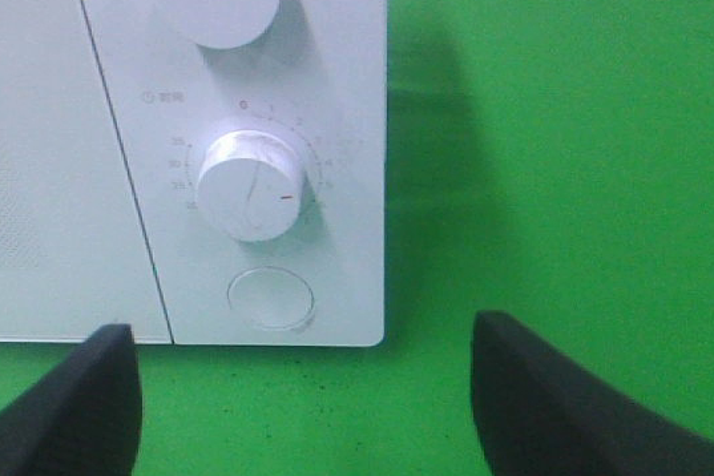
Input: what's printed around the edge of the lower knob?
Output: a ring of numbers and tick marks
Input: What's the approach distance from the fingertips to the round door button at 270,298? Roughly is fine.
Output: Estimated 14 cm.
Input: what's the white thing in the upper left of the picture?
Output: a microwave-like appliance with knobs
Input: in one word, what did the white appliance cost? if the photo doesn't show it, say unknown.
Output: unknown
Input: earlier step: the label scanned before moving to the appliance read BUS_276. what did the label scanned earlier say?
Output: BUS_276
